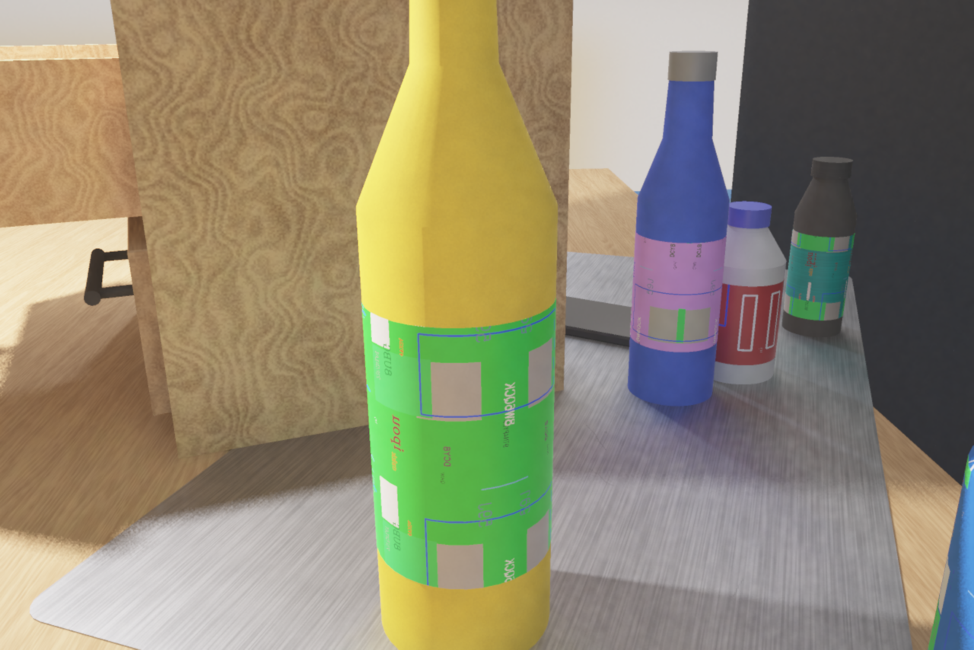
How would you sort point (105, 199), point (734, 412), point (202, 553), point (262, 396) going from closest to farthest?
1. point (202, 553)
2. point (105, 199)
3. point (262, 396)
4. point (734, 412)

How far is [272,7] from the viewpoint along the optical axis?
459mm

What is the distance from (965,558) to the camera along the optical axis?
271 millimetres

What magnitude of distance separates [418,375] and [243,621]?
0.159 meters

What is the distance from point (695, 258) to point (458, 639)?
0.303m

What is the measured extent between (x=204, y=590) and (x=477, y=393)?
0.188 metres

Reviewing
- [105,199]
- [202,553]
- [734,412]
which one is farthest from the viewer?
[734,412]

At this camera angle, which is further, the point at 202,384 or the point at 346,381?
the point at 346,381

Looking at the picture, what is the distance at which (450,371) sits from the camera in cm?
30.3

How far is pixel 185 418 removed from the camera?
513 mm

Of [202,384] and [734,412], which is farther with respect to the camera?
[734,412]

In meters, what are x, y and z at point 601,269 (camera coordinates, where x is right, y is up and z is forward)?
(0.121, 0.058, 0.897)

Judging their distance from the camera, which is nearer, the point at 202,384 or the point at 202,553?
the point at 202,553

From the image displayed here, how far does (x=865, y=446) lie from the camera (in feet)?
1.727

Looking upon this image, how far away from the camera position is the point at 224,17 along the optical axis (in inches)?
17.77

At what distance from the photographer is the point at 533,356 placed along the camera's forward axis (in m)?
0.315

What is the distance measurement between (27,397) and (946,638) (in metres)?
0.584

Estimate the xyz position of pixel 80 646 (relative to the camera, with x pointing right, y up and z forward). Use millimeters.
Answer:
(-175, -139, 365)

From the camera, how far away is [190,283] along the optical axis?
1.603ft

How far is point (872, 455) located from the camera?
51.5 cm

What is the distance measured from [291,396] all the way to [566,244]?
0.206m

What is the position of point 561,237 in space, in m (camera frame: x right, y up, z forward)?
(0.050, 0.059, 0.569)

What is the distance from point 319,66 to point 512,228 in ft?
0.789
